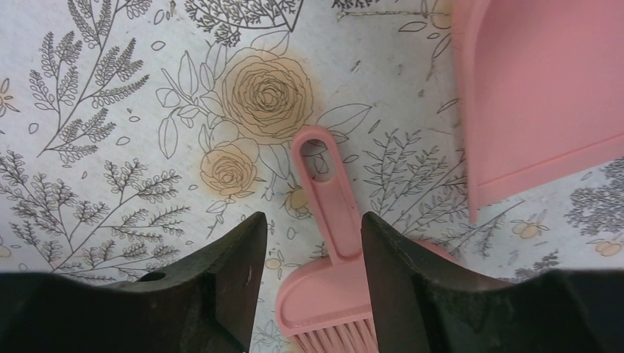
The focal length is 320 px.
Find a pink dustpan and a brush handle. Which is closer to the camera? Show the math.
Pink dustpan: pixel (538, 47), depth ~ 12.8 cm
Brush handle: pixel (330, 194), depth ~ 16.1 cm
Compare the depths: 12.8 < 16.1
Closer: pink dustpan
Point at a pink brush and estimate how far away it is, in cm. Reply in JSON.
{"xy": [324, 312], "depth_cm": 20.3}
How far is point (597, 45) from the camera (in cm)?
12.9
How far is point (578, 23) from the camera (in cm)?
12.4
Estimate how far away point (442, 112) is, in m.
0.14
